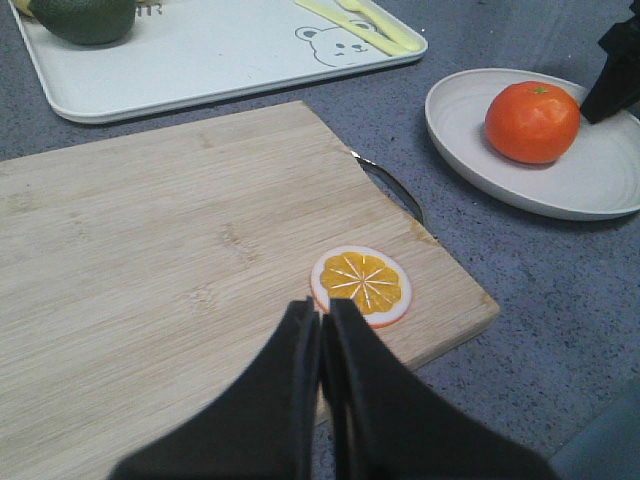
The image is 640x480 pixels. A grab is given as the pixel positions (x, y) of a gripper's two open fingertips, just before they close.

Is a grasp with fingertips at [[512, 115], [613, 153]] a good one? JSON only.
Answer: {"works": false, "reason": "finger_hits_object"}

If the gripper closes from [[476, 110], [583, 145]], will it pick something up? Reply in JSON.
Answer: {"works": true}

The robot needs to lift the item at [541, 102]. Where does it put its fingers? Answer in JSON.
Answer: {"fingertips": [[477, 107], [583, 149]]}

